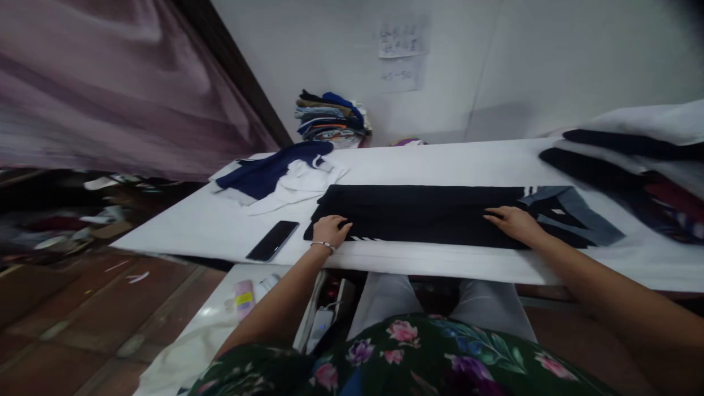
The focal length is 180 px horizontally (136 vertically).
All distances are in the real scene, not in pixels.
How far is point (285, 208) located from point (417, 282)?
2.861 feet

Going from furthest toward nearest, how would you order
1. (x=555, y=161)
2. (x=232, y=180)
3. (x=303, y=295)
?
(x=232, y=180) → (x=555, y=161) → (x=303, y=295)

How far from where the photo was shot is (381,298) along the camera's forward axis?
18.34 inches

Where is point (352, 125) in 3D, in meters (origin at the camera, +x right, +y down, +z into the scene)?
(0.005, -0.639, 1.184)

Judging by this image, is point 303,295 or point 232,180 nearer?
point 303,295

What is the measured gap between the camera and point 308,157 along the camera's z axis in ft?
2.633

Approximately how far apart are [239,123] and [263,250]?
1.669m

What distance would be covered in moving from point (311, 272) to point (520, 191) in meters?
0.622

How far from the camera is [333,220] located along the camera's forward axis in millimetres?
474

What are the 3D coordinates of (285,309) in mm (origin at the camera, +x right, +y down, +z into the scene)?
(-111, 251, 314)

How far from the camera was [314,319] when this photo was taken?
0.536 meters

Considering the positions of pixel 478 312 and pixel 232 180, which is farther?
pixel 232 180

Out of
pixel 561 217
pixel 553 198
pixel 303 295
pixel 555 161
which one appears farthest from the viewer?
pixel 555 161

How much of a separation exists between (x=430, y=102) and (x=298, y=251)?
148.3cm

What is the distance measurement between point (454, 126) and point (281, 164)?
4.228 feet

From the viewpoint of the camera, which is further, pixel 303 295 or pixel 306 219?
pixel 306 219

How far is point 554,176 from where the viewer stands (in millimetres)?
479

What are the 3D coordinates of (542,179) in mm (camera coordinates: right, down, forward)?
(593, -77, 474)

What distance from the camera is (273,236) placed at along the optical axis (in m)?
0.549

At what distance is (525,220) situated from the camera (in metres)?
0.327

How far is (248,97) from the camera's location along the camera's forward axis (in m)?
1.770

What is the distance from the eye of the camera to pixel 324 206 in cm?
58.4

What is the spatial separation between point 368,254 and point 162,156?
1.551 meters
